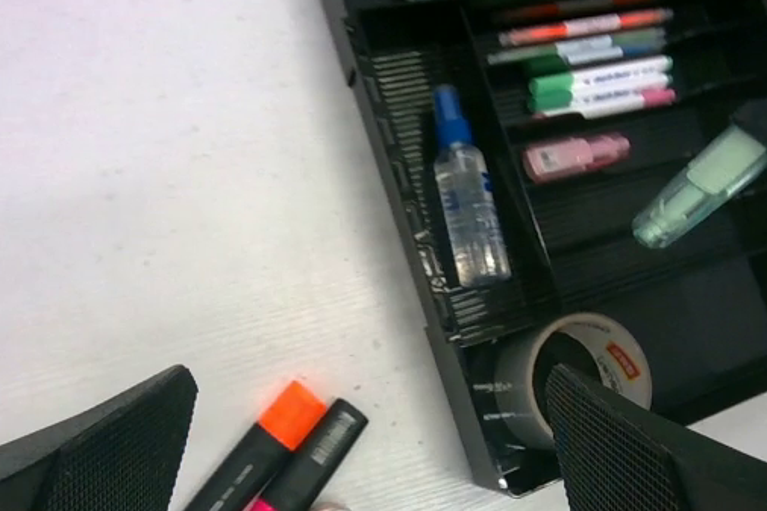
1. Measuring each object's horizontal distance from the right edge of the image, which is closer, the orange highlighter at <607, 23> or the orange-capped highlighter at <259, 455>?
The orange highlighter
2. As the camera sees it, on which side, left or right, is the orange-capped highlighter at <259, 455> free to be touched without a sideways swipe also catching the orange highlighter at <607, 23>?
Left
